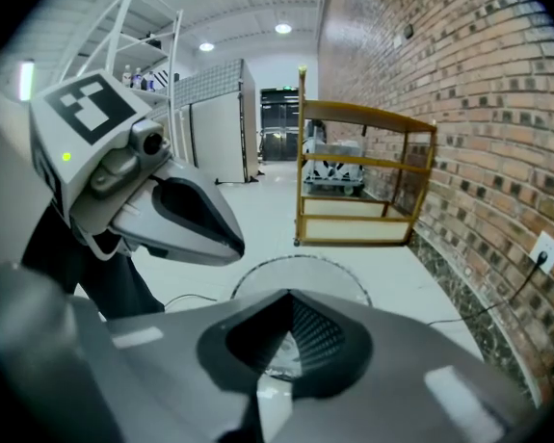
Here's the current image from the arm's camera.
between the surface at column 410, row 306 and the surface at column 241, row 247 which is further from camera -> The surface at column 410, row 306
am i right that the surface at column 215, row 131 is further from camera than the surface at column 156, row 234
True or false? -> True
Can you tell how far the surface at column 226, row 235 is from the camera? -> Approx. 5.0 inches
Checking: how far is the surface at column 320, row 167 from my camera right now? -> Approx. 53.9 inches
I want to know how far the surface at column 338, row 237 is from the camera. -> Approx. 27.2 inches
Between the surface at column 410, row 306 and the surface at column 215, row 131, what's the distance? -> Approx. 99.8 inches
